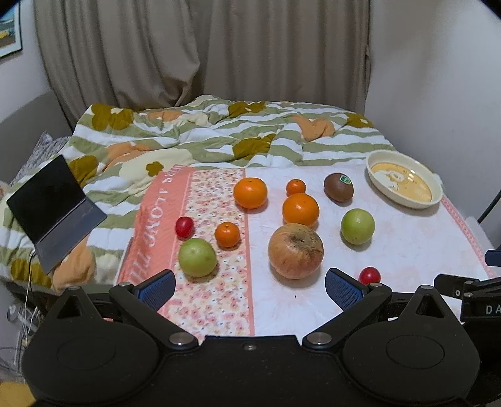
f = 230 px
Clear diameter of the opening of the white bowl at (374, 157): 19.0 cm
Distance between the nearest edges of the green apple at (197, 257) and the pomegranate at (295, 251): 6.6 cm
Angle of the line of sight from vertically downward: 47 deg
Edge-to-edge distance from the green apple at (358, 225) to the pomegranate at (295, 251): 6.1 cm
